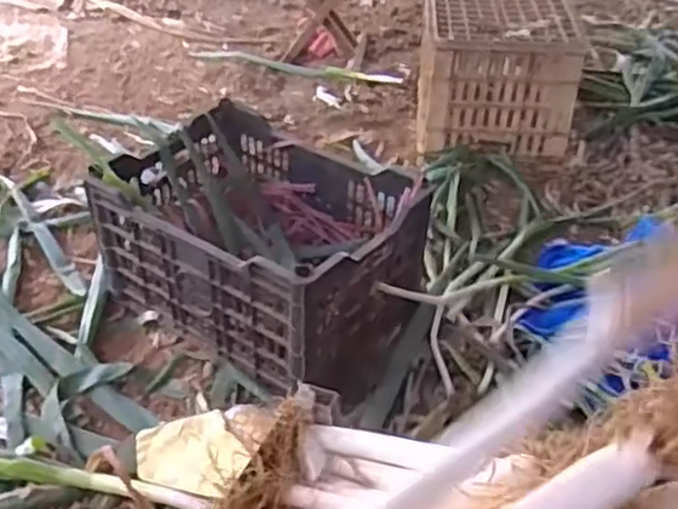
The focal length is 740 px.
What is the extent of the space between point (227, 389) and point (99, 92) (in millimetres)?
1143

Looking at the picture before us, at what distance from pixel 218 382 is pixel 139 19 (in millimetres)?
1671

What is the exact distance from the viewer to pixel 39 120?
184.4 centimetres

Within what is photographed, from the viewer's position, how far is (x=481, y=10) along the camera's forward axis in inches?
65.20

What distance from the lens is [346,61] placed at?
2.14 m

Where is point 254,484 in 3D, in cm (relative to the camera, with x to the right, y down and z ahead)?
(-7.6, 20.6, 67.2)

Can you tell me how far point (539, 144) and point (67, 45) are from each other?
4.798 ft

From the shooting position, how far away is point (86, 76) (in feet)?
6.78

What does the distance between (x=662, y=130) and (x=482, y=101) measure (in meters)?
0.51

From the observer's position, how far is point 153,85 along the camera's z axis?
2009mm

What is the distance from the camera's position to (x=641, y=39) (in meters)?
2.21

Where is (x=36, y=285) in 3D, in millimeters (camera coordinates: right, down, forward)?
(-538, 55, 1329)

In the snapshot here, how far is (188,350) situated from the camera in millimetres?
1214

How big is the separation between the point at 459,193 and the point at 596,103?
0.57 meters

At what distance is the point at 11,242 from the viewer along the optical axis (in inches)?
56.04

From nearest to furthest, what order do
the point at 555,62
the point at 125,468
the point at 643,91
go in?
1. the point at 125,468
2. the point at 555,62
3. the point at 643,91

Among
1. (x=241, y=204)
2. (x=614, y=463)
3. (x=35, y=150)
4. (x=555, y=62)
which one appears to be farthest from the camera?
(x=35, y=150)

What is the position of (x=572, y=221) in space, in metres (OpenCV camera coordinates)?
(0.471, -0.067, 1.502)

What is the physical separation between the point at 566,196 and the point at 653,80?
22.88 inches

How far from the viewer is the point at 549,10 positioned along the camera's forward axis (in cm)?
166.5

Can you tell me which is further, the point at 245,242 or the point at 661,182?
the point at 661,182

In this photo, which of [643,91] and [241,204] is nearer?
[241,204]

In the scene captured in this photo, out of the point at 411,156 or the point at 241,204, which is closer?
the point at 241,204
